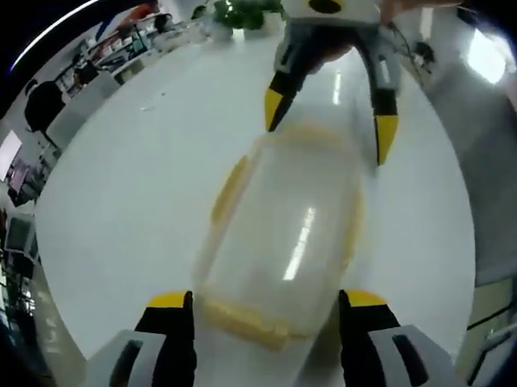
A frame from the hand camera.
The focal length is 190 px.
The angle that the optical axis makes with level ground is 58°.
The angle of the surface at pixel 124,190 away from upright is 90°.
